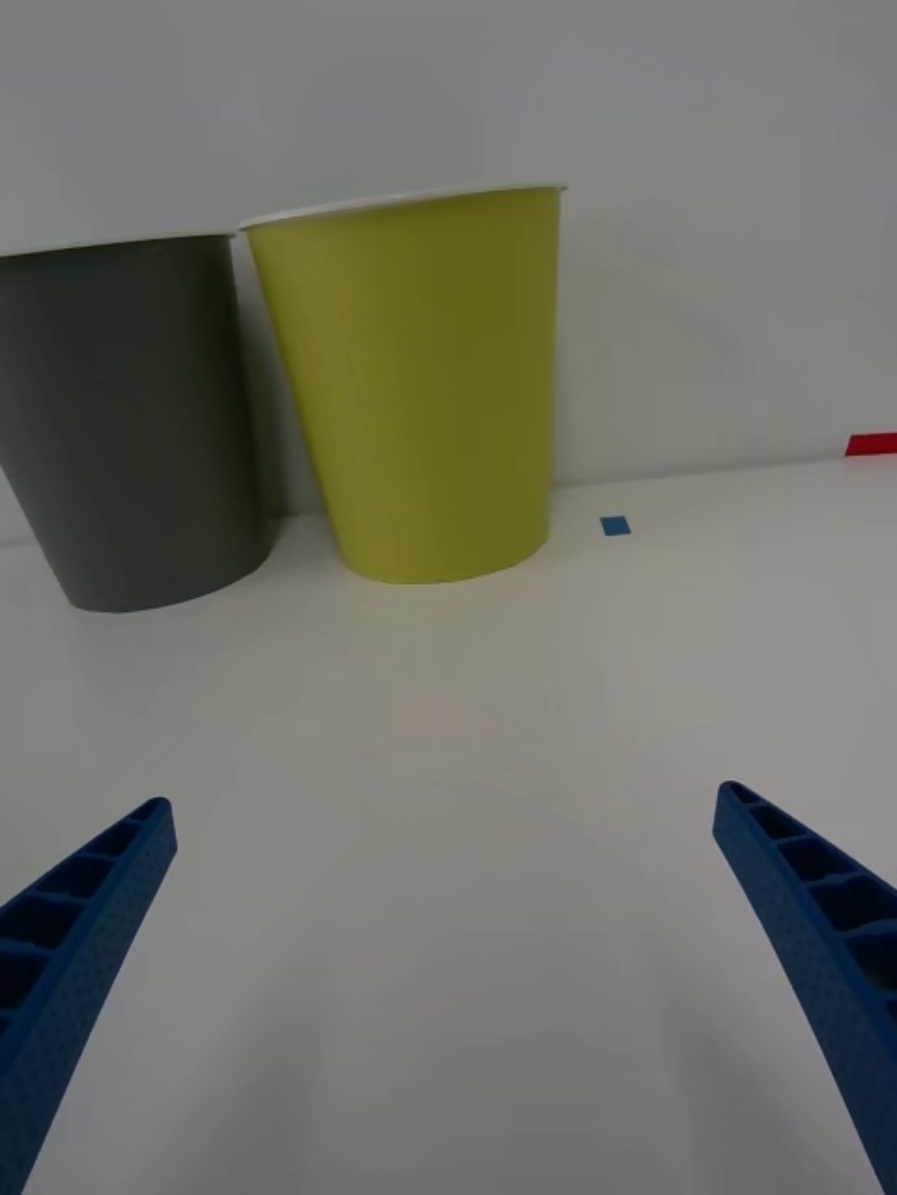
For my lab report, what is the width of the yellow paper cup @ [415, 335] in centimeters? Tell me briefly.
Maybe 16.2 cm.
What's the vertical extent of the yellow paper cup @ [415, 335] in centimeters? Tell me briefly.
It stands 22.3 cm high.
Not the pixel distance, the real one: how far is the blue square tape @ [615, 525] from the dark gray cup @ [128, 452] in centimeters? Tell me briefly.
Estimated: 34.2 cm.
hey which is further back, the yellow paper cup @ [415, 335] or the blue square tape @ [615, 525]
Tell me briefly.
Farther: the blue square tape
